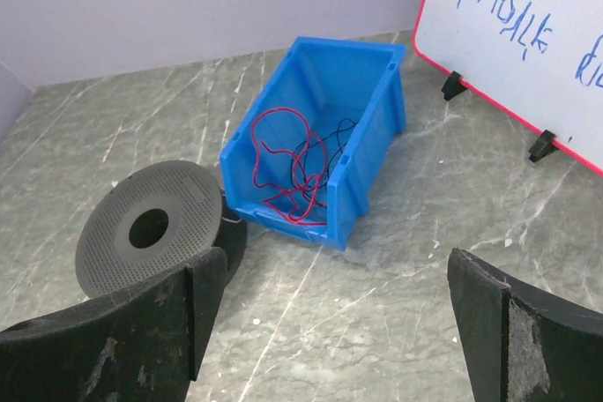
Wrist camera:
how far sideways is the black perforated spool at <155, 219> from the tool tip
A) right: 24.7 cm B) left: 24.7 cm
B
In this picture, the blue plastic bin at <334, 81> is left of the gripper or right?
A) left B) right
A
how much further does the gripper need to advance to be level with the blue plastic bin at <334, 81>
A) 67.9 cm B) 39.0 cm C) 22.5 cm
B
